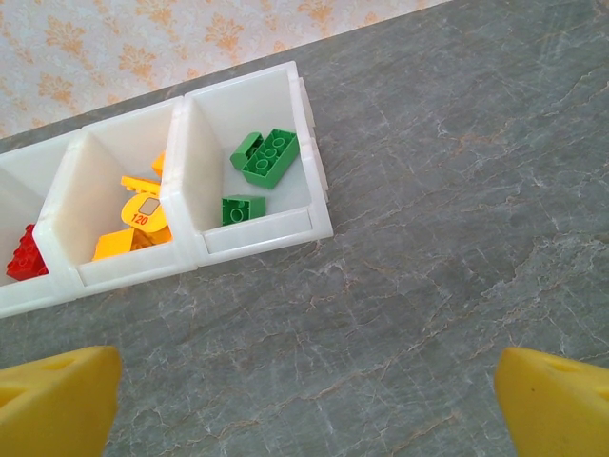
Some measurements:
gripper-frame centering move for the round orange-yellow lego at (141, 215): Left 16 centimetres, then down 8 centimetres
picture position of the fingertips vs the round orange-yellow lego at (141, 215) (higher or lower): Lower
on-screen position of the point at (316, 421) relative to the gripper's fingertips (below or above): Below
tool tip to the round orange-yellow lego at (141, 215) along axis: 26 centimetres
